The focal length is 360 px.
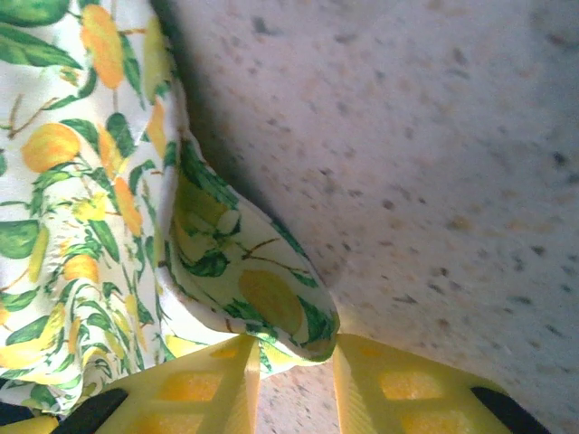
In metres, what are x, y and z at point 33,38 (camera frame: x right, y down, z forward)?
(-0.080, -0.057, 0.109)

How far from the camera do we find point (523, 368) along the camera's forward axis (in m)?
0.068

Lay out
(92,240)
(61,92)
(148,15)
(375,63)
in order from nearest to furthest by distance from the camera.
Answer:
(375,63) → (148,15) → (61,92) → (92,240)

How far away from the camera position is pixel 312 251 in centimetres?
9.1

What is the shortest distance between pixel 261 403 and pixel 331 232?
90 mm

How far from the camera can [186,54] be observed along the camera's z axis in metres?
0.091

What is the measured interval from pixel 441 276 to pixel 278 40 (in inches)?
2.33

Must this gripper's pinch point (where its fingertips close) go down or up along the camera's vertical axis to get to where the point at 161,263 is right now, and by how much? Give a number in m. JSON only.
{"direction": "up", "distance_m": 0.024}

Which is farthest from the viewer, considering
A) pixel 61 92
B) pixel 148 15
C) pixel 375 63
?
pixel 61 92

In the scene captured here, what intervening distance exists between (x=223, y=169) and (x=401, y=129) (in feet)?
0.172

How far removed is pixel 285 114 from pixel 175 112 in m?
0.031

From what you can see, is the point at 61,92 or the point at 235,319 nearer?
the point at 235,319

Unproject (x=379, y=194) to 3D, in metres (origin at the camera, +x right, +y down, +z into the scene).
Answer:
(0.018, -0.005, 0.073)

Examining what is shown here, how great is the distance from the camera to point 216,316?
8.8 centimetres

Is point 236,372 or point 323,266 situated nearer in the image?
point 236,372

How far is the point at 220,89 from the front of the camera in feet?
0.290

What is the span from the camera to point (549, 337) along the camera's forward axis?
2.49 inches

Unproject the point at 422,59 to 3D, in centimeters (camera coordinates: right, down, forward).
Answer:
(2.2, -2.7, 5.9)

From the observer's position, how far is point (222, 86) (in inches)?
3.45

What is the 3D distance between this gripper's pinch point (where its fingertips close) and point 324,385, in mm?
25

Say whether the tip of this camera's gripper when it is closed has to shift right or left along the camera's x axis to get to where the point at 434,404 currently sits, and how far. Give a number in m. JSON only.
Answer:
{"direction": "right", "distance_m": 0.023}

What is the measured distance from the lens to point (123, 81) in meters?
0.102

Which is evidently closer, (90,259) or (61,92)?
(61,92)

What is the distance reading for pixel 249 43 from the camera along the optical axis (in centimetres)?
7.8

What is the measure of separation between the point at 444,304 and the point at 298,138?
0.155 ft

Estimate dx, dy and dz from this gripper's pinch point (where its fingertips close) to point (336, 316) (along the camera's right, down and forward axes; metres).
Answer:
(0.010, -0.010, -0.003)

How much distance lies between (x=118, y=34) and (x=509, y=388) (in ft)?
0.415
